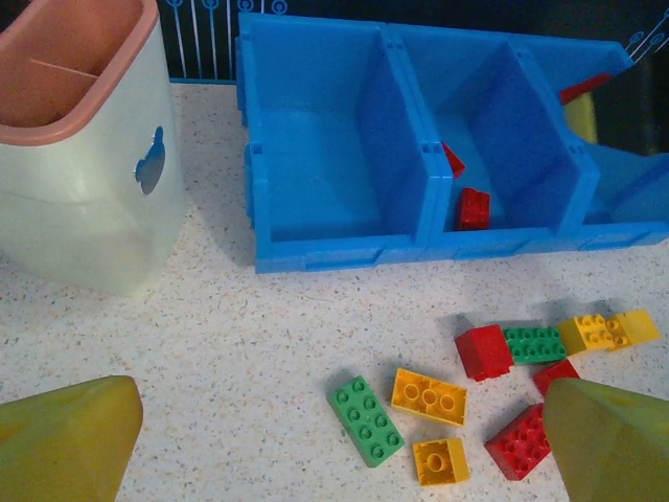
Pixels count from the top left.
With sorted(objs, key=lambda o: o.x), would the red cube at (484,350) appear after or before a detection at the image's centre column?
after
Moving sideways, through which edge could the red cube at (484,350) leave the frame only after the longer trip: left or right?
left
